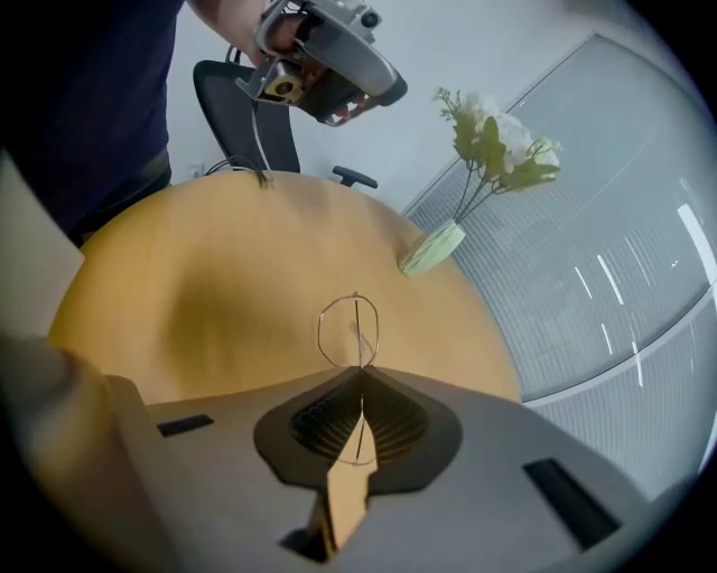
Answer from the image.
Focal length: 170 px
Question: Width across the pale green vase, please. In mm, please. Tell me briefly.
Answer: Somewhere near 51 mm.

Question: What would the pale green vase measure tip to tip in mm? Tell me briefly.
Answer: It's 124 mm long.

